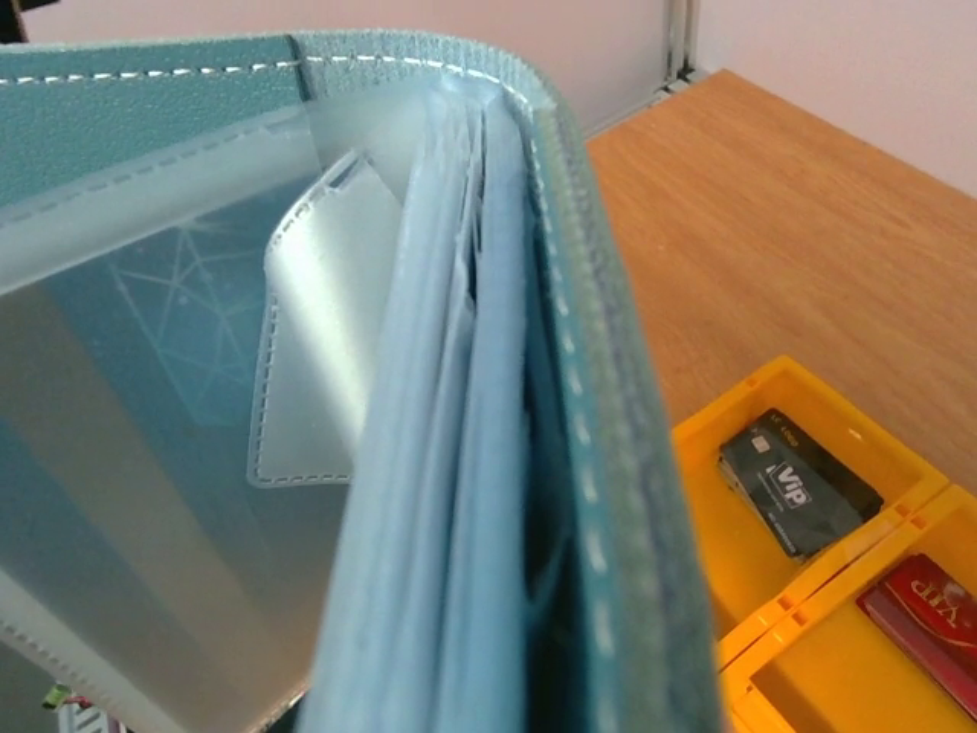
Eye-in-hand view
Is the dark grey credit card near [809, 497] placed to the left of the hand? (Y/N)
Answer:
N
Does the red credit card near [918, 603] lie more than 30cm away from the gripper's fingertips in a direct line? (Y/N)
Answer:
Y
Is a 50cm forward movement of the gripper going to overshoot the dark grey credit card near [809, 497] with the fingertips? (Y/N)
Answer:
Y
